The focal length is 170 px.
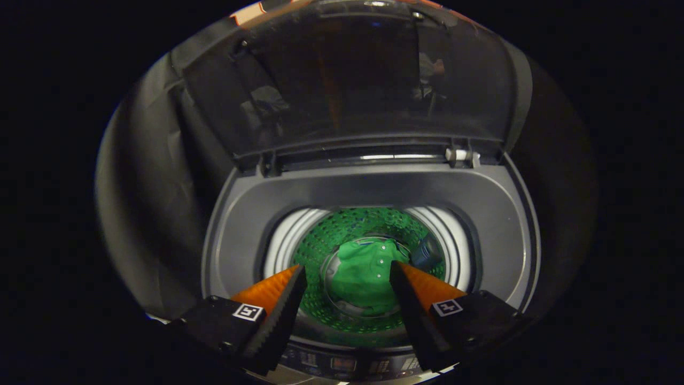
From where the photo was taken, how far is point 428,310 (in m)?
0.067

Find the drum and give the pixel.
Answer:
(320,235)

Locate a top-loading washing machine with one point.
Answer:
[481,214]

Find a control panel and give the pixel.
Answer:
(342, 364)

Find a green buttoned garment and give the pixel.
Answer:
(363, 272)

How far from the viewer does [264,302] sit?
0.077 m

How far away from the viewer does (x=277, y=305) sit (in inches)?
3.04
